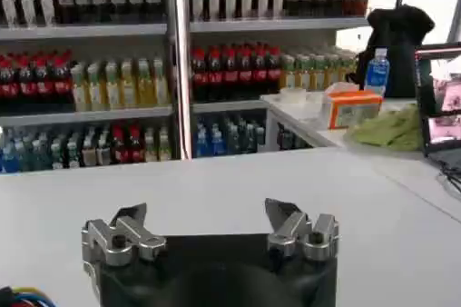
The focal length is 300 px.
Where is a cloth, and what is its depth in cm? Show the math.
Position in the image: (391, 131)
Endpoints: (381, 114), (390, 148)
Span in the image = sqrt((390 - 381)^2 + (148 - 114)^2) = 35 px
Real span: about 8.7 cm
Depth = focal length * real span / span in the image = 300 * 8.7 / 35 = 74.6 cm
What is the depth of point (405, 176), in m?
0.592
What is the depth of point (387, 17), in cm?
119.0
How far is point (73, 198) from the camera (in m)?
0.544
